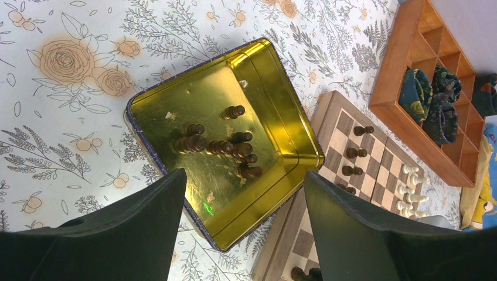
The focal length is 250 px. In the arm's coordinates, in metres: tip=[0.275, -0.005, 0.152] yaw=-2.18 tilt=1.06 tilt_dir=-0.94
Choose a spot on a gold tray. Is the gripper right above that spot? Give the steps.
Gold tray: pixel (176, 111)
Spot straight below the gripper: (180, 171)
Gap right in the image: about -0.008 m
Gap up in the image: about 0.064 m
Image right, in the arm's axes = (cos(yaw), sin(yaw)) = (cos(-2.18), sin(-2.18)) = (-0.572, -0.820)
Image up, in the arm's axes = (-sin(yaw), cos(yaw)) = (0.820, -0.572)
Move = gap right * image right + gap up * image up = -0.008 * (-0.572, -0.820) + 0.064 * (0.820, -0.572) = (0.057, -0.030) m
New position = tip + move = (0.275, -0.005) + (0.057, -0.030) = (0.332, -0.035) m
Length of the move = sqrt(0.057^2 + (-0.030)^2) = 0.064 m
Lined up (within 0.02 m)? 0.064 >= 0.02, so no
